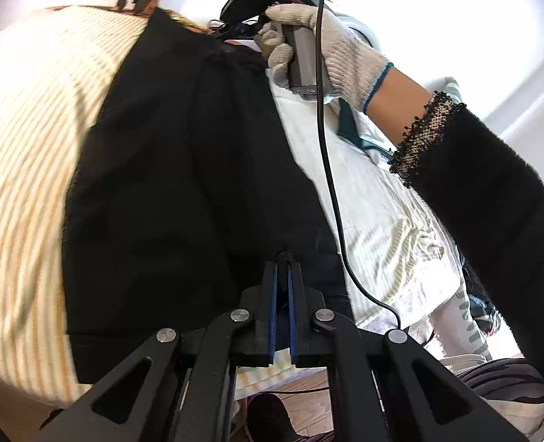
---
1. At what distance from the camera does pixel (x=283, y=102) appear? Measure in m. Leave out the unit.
0.342
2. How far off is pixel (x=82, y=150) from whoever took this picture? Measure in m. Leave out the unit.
0.127
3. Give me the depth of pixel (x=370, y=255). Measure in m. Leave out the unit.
0.265
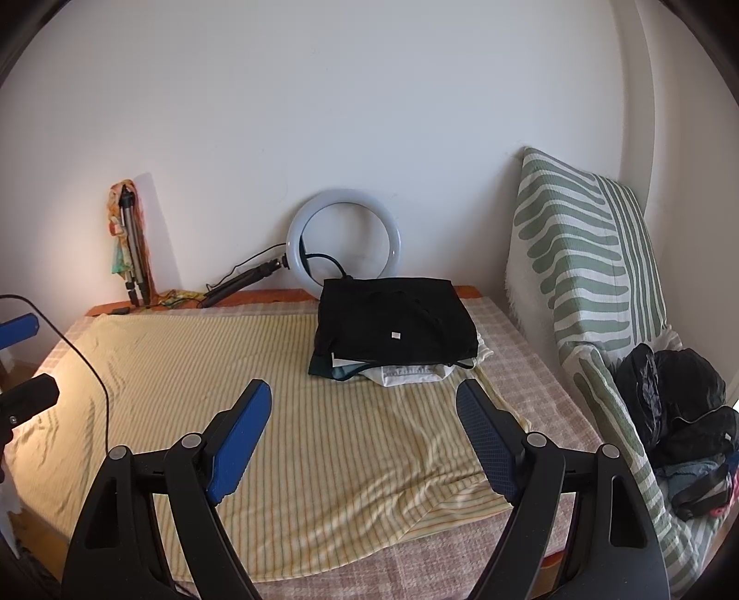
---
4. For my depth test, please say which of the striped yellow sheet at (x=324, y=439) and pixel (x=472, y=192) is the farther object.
pixel (x=472, y=192)
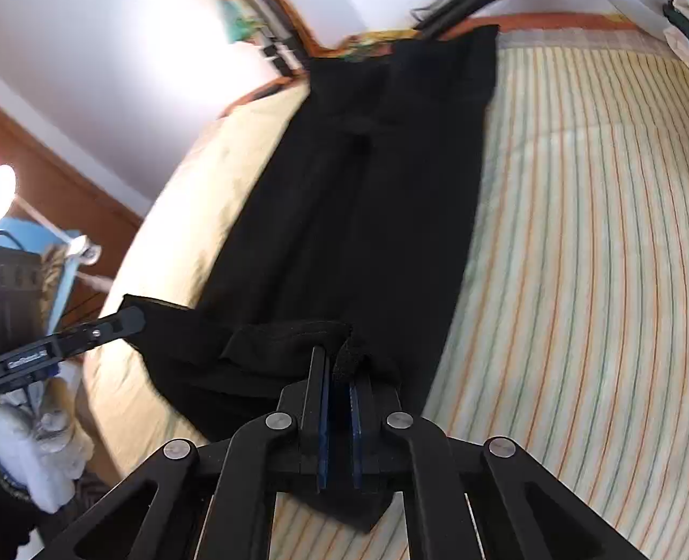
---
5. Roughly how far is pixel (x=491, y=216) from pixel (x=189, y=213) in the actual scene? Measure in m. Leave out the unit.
0.355
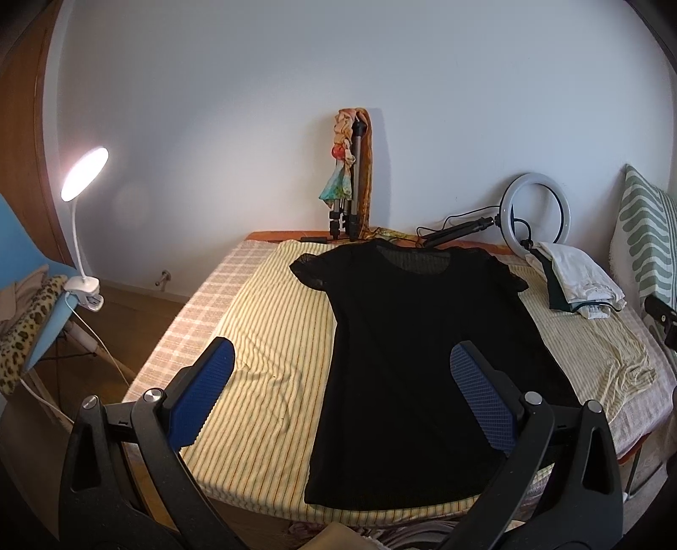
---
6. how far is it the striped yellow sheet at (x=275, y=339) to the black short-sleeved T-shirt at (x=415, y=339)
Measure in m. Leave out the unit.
0.210
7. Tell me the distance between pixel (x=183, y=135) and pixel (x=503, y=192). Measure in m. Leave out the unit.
0.920
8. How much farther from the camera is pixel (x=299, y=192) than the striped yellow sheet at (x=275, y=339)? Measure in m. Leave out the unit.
0.276
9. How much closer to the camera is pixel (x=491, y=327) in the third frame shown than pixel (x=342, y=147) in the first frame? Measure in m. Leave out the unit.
0.236
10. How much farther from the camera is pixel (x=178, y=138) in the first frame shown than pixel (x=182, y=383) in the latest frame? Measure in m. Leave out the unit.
0.105
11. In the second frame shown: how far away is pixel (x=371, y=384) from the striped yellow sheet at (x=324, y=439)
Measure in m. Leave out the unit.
0.112
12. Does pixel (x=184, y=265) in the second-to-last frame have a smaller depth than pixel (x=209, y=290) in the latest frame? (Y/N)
Y.
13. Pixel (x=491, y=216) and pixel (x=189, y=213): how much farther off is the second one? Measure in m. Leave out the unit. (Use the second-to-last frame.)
0.213
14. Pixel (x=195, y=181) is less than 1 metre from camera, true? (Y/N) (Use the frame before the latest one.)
Y.
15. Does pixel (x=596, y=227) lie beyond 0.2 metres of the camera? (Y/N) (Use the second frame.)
Y.
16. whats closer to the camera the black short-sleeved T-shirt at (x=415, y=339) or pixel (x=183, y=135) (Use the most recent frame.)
black short-sleeved T-shirt at (x=415, y=339)
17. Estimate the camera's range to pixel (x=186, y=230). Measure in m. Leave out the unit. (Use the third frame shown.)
0.363
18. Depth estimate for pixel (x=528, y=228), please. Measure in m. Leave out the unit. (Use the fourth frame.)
0.592
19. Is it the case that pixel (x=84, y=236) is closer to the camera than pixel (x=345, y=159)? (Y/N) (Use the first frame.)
Y.
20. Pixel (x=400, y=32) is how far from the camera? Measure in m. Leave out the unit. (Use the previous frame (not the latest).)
0.337
